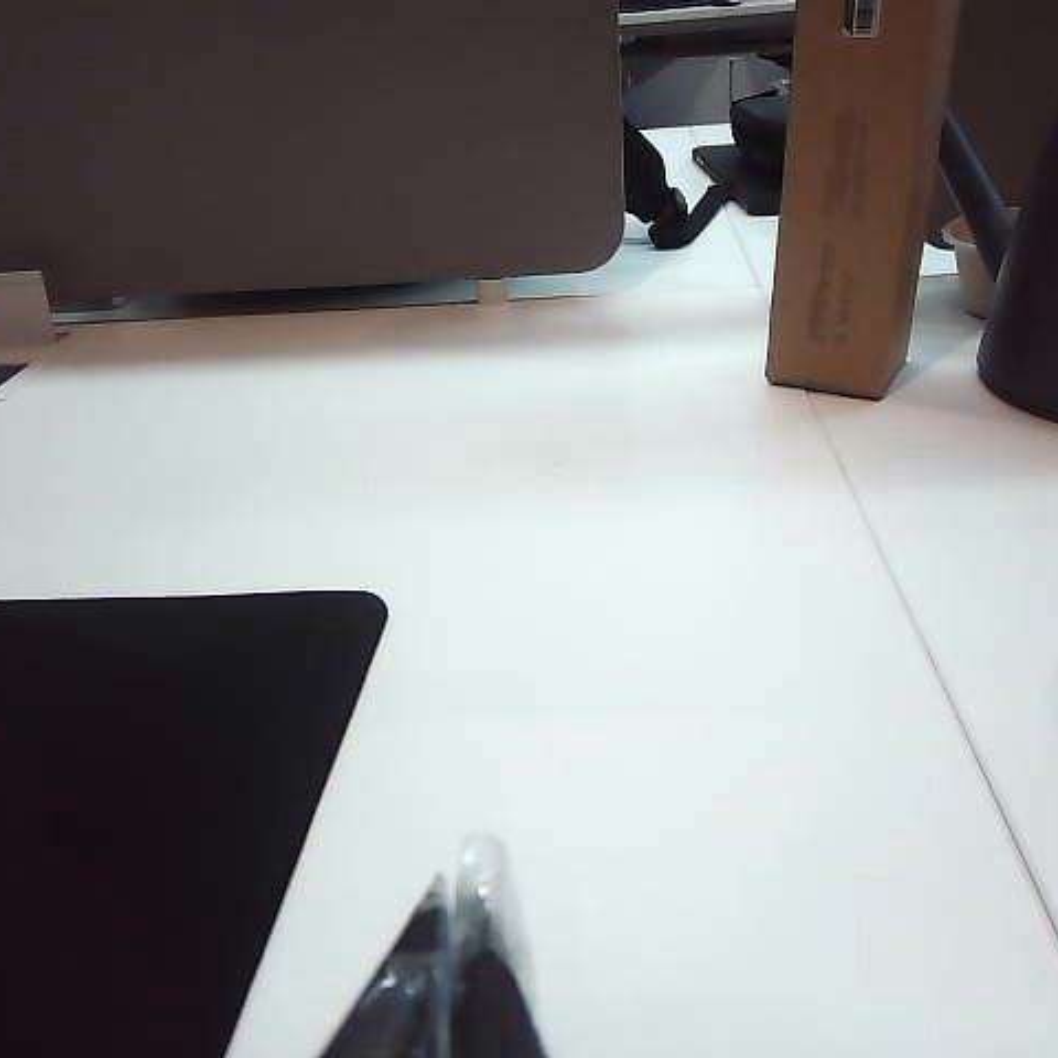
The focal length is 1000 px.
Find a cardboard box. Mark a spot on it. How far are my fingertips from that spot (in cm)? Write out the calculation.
Where the fingertips would meet: at (454, 916), depth ~ 9.6 cm
Cardboard box: at (856, 186), depth ~ 50.8 cm
Forward = object depth - fingertip depth = 50.8 - 9.6 = 41.2 cm
Right of the fingertips ~ 16.4 cm
Down from the fingertips ~ -20.8 cm
Total distance = sqrt(forward**2 + right**2 + down**2) = sqrt(41.2**2 + 16.4**2 + (-20.8)**2) = 49.0 cm
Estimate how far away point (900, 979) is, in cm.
24.9
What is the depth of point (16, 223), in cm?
72.7
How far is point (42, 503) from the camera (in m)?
0.514
